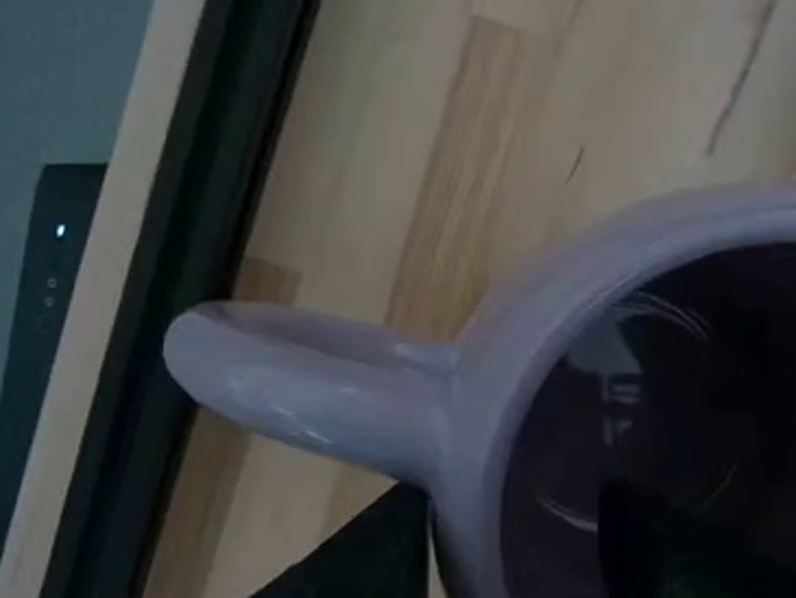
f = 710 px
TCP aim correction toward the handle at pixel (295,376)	Left 3.5 cm; up 2.2 cm.
